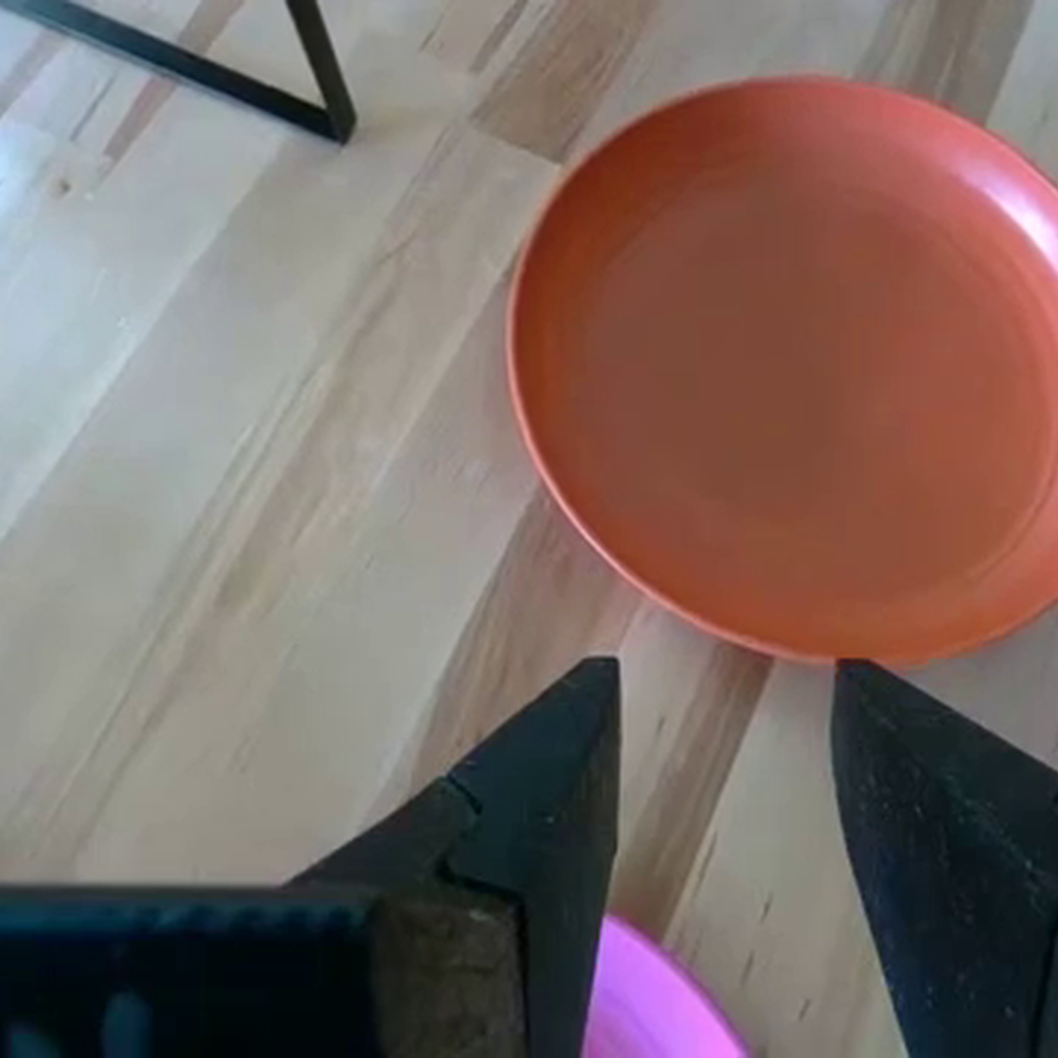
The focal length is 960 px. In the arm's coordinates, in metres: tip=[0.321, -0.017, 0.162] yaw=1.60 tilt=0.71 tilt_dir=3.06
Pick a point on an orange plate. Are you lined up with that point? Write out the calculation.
Orange plate: at (833, 365)
Spot straight below the gripper: (635, 817)
Gap right in the picture ~ 0.064 m
Gap up in the picture ~ 0.143 m
Picture right, in the arm's axes = (cos(yaw), sin(yaw)) = (cos(1.60), sin(1.60)) = (-0.029, 1.000)
Picture up, in the arm's axes = (-sin(yaw), cos(yaw)) = (-1.000, -0.029)
Move = gap right * picture right + gap up * picture up = 0.064 * (-0.029, 1.000) + 0.143 * (-1.000, -0.029) = (-0.145, 0.060) m
New position = tip + move = (0.321, -0.017) + (-0.145, 0.060) = (0.176, 0.043) m
Distance to move = sqrt((-0.145)**2 + 0.060**2) = 0.157 m
Lined up (within 0.02 m)? 0.157 >= 0.02, so no
